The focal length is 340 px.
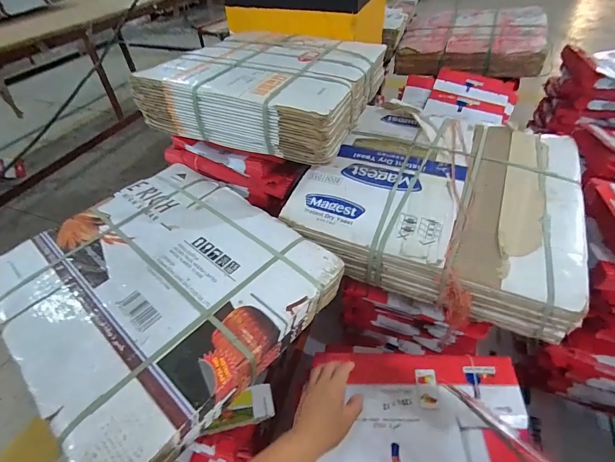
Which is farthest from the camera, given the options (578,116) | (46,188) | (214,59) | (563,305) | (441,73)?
(46,188)

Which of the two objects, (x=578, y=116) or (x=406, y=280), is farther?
(x=578, y=116)

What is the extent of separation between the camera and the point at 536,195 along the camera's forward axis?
63.3 cm

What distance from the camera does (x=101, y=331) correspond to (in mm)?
480

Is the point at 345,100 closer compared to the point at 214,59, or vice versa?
the point at 345,100

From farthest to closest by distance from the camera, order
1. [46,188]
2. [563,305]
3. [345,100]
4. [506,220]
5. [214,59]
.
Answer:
[46,188] → [214,59] → [345,100] → [506,220] → [563,305]

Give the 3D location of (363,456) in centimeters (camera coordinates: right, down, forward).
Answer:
(8.6, 34.7, 52.0)

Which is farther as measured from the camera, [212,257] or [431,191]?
[431,191]

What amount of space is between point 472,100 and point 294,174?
2.359ft

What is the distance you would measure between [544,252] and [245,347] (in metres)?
0.500

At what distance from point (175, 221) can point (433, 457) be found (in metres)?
0.595

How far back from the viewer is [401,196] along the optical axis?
65.4cm

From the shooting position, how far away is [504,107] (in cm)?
107.6

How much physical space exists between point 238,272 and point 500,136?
64.9 cm

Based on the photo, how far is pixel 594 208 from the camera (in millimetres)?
809

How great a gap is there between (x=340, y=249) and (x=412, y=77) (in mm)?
853

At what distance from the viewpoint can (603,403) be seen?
0.826 meters

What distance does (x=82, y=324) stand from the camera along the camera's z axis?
489mm

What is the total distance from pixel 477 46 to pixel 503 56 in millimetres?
118

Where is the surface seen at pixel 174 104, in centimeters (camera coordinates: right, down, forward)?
(-27.1, -25.8, 68.8)

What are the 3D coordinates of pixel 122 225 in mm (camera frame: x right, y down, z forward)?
(-360, -10, 654)

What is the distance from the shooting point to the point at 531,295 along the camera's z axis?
523mm

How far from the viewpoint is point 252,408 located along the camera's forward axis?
1.860 feet
